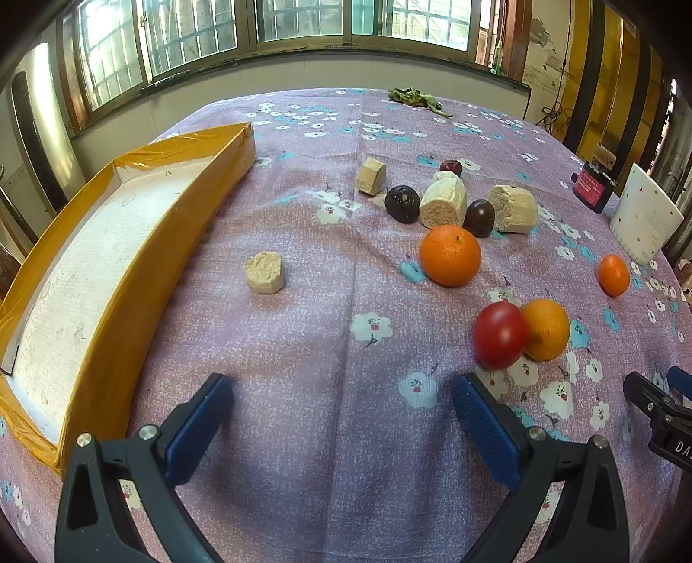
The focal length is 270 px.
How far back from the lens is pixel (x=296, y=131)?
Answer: ~29.1cm
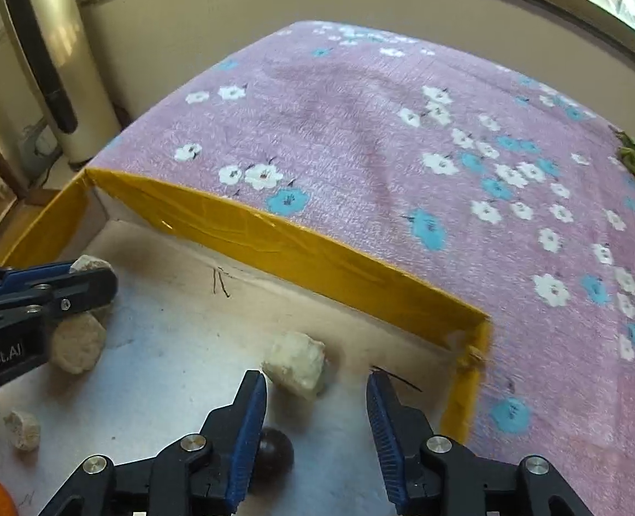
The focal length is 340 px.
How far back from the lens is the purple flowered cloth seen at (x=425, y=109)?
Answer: ~24.9cm
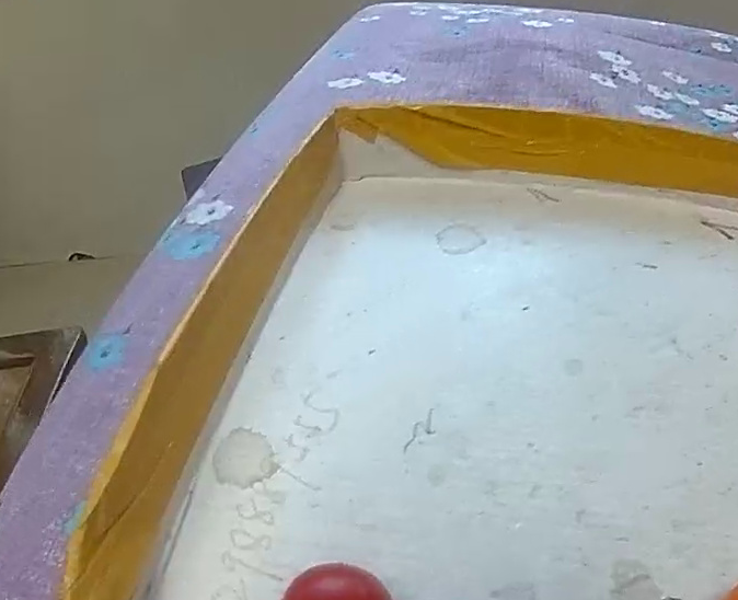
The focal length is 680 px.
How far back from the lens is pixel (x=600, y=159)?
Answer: ~32.7cm
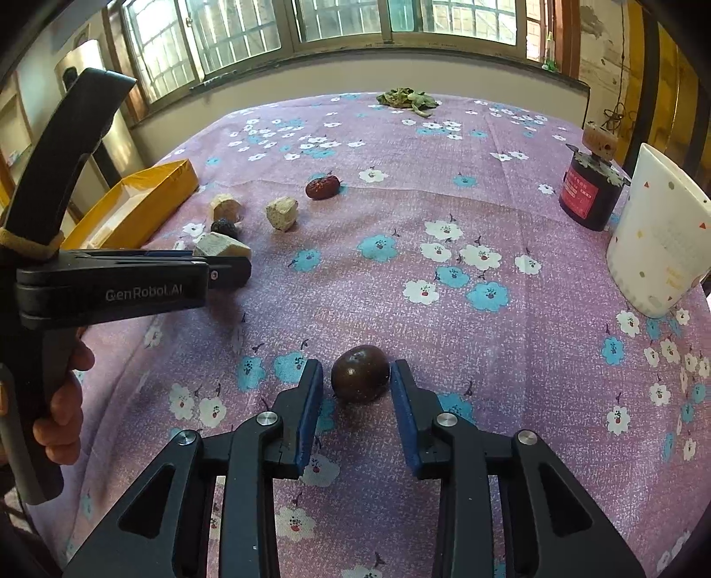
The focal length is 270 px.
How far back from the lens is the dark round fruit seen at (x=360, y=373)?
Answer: ~11.1cm
